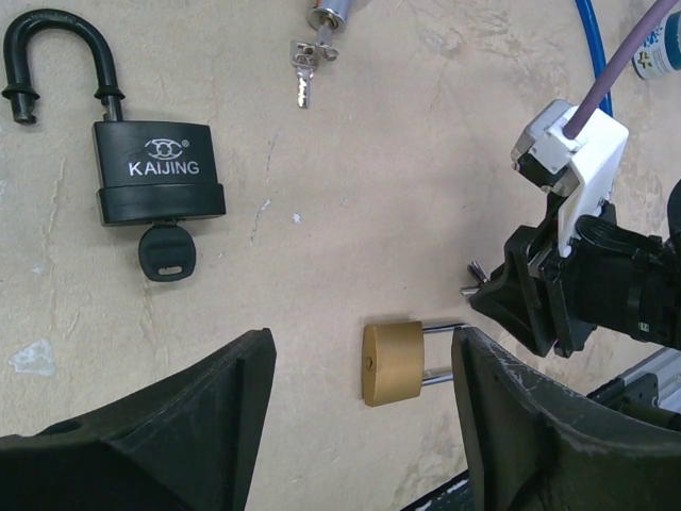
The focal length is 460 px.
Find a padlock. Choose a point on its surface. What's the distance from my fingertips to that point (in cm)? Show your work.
Where the fingertips would meet: pixel (364, 337), depth ≈ 14.8 cm
Padlock: pixel (396, 377), depth ≈ 32.2 cm
Ahead = object depth - fingertip depth = 32.2 - 14.8 = 17.4 cm
Right of the fingertips ≈ 1.3 cm
Down from the fingertips ≈ 5.8 cm
Straight-line distance = sqrt(ahead^2 + right^2 + down^2) = sqrt(17.4^2 + 1.3^2 + 5.8^2) = 18.4 cm
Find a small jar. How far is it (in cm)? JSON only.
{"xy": [678, 47], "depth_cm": 51.2}
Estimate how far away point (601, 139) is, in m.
0.232
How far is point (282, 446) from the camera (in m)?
0.290
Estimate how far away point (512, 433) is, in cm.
8.9
